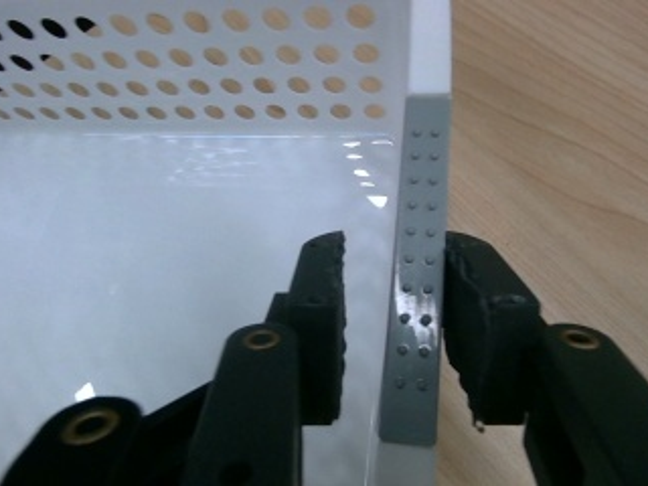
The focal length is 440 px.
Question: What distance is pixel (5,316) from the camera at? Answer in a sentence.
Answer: Relative to the camera, pixel (5,316) sits at a depth of 20 cm.

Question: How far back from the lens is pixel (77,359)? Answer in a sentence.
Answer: The scene depth at pixel (77,359) is 19 cm.

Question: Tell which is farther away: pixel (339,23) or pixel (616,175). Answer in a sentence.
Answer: Between pixel (339,23) and pixel (616,175), the object deeper in the scene is pixel (616,175).

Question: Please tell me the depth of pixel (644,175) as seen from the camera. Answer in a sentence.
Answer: Pixel (644,175) is at a depth of 16 cm.

